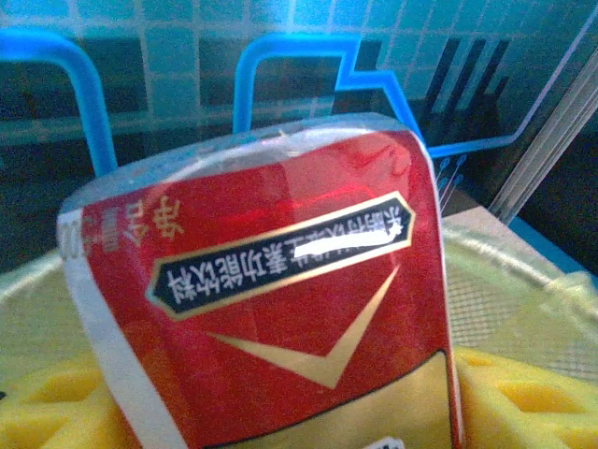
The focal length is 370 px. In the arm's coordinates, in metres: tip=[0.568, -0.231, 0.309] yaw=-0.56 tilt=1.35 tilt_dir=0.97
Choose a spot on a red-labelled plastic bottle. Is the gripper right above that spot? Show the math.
Red-labelled plastic bottle: pixel (272, 310)
Going straight down, the gripper lands at: (303, 357)
Gap right in the image ≈ -0.012 m
Gap up in the image ≈ -0.015 m, after correcting for the viewing angle (in raw pixels, the point is above the landing spot)
Image right, in the arm's axes = (cos(yaw), sin(yaw)) = (cos(-0.56), sin(-0.56)) = (0.847, -0.531)
Image up, in the arm's axes = (-sin(yaw), cos(yaw)) = (0.531, 0.847)
Move = gap right × image right + gap up × image up = -0.012 × (0.847, -0.531) + (-0.015) × (0.531, 0.847) = (-0.018, -0.006) m
Target = tip + move = (0.568, -0.231) + (-0.018, -0.006) = (0.550, -0.237) m
Distance to move = √((-0.018)² + (-0.006)²) = 0.019 m
Lined up (within 0.02 m)? 0.019 < 0.02, so yes
